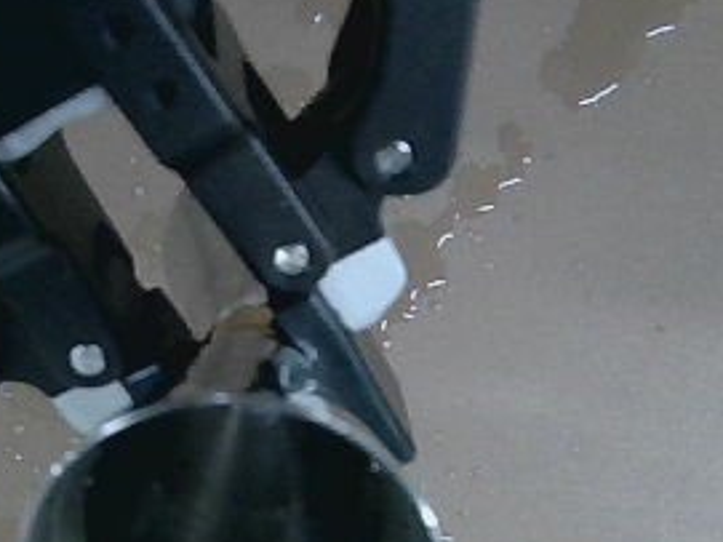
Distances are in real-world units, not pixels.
The distance separating the spot at 590,22 and the spot at 201,529 is roughly 24.3 cm.
Of the spot at 590,471 and the spot at 54,492, the camera is closer to the spot at 54,492.
In the real scene, the spot at 366,311 and the spot at 54,492 are separated by 6.8 cm, point to point.
From where the picture was taken, the spot at 366,311 is about 19.4 cm away.
Of the spot at 489,497 and the spot at 201,529, the more remote from the camera is the spot at 489,497.
